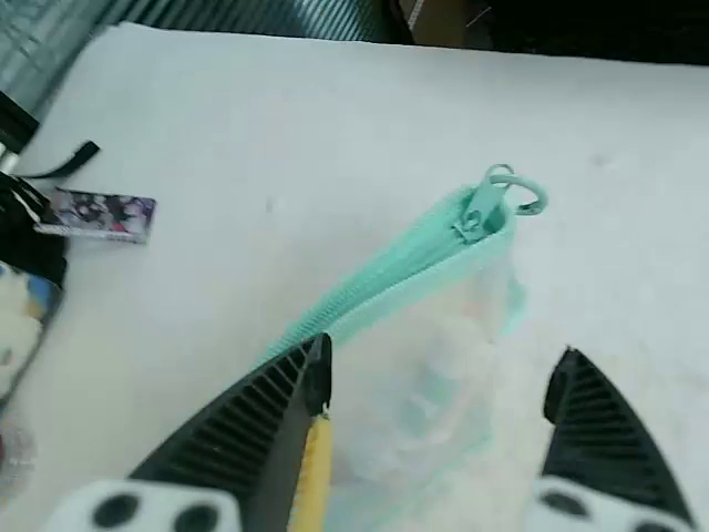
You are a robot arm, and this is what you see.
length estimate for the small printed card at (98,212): 9 cm
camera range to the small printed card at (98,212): 50 cm
